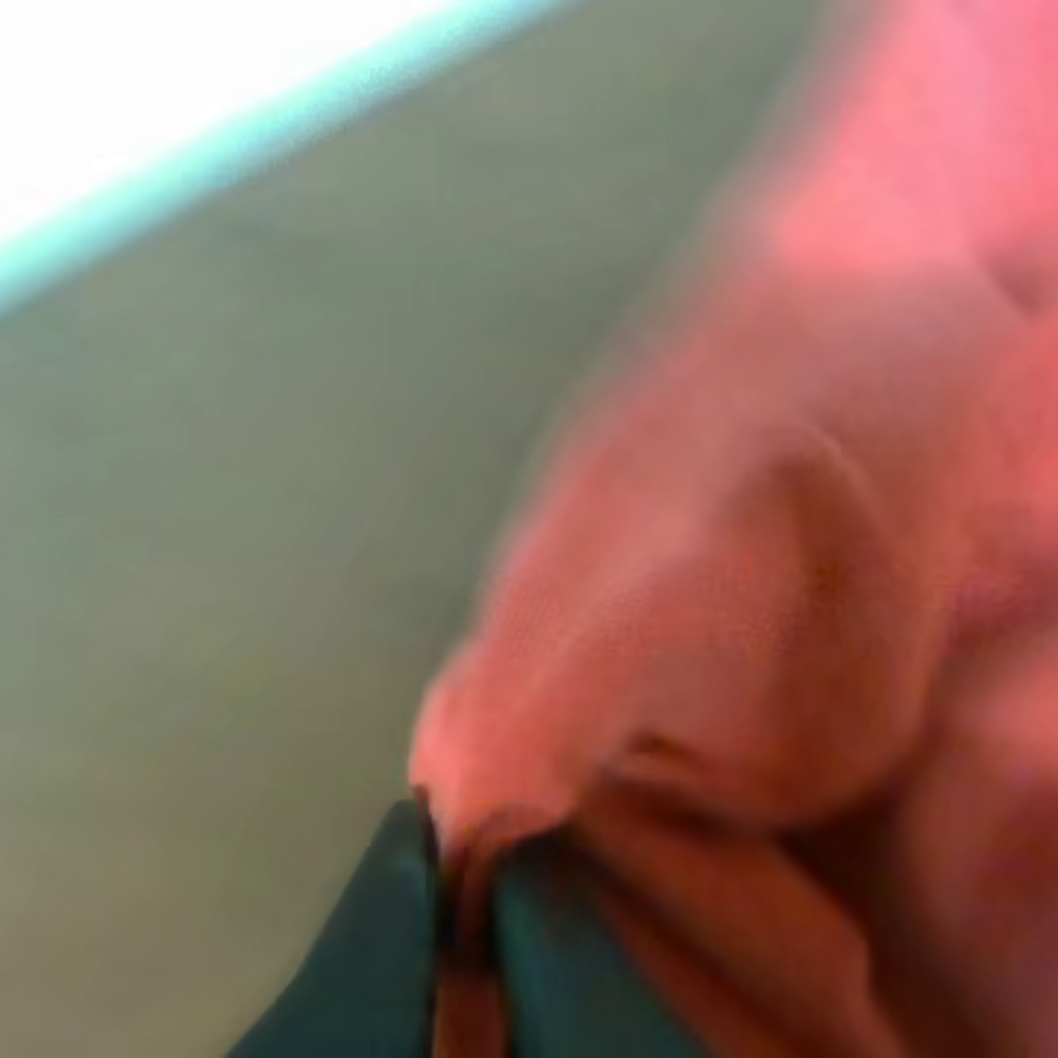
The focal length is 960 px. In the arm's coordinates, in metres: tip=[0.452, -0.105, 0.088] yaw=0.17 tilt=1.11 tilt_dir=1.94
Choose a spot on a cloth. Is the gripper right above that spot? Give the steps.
Cloth: pixel (924, 674)
Spot straight below the gripper: (663, 1036)
Error right in the picture ≈ 0.057 m
Error up in the picture ≈ 0.054 m
Picture right, in the arm's axes = (cos(yaw), sin(yaw)) = (cos(0.17), sin(0.17)) = (0.986, 0.169)
Picture up, in the arm's axes = (-sin(yaw), cos(yaw)) = (-0.169, 0.986)
Move = error right × picture right + error up × picture up = 0.057 × (0.986, 0.169) + 0.054 × (-0.169, 0.986) = (0.047, 0.063) m
Goal = tip + move = (0.452, -0.105) + (0.047, 0.063) = (0.499, -0.042) m
Distance to move = √(0.047² + 0.063²) = 0.079 m
Lined up (within 0.02 m)? 0.079 ≥ 0.02, so no
